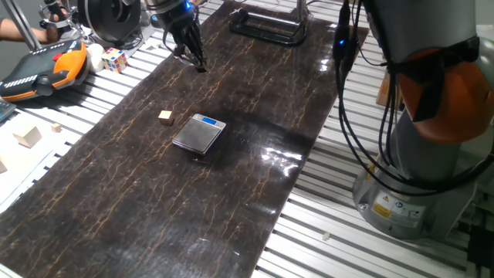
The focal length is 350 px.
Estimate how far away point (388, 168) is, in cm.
69.2
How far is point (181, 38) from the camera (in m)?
0.75
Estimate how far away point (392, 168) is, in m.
0.69
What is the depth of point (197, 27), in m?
0.82
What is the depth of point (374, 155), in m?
0.73
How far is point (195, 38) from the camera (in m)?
0.80
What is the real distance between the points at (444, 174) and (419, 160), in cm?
5.0
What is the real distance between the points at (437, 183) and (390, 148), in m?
0.10
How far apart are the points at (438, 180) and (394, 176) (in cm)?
7.5
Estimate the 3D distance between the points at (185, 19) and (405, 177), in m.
0.54
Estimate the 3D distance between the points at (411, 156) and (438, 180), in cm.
6.4
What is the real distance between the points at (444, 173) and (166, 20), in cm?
61.3
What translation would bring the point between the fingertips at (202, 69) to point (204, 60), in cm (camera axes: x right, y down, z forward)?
0.5, -1.8, -1.2
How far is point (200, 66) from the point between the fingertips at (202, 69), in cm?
2.4
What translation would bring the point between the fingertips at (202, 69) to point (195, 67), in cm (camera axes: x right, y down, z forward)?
-1.3, 0.1, -2.4
